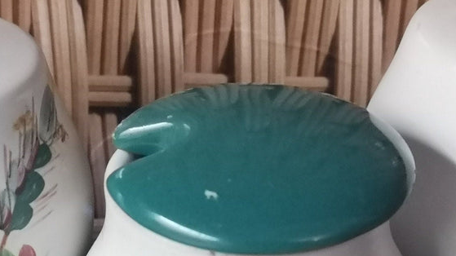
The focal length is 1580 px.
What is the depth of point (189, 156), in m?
0.272
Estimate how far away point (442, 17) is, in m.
0.308
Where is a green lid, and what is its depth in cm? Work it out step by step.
Pixel: (256, 169)
Endpoints: (112, 173), (407, 175)
Size in the image = √((407 − 112)² + (175 − 173)²) = 295 px
Real size ≈ 5.0 cm
Depth = focal length × real size / size in the image = 1580 × 5.0 / 295 = 26.8 cm
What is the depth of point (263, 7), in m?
0.359
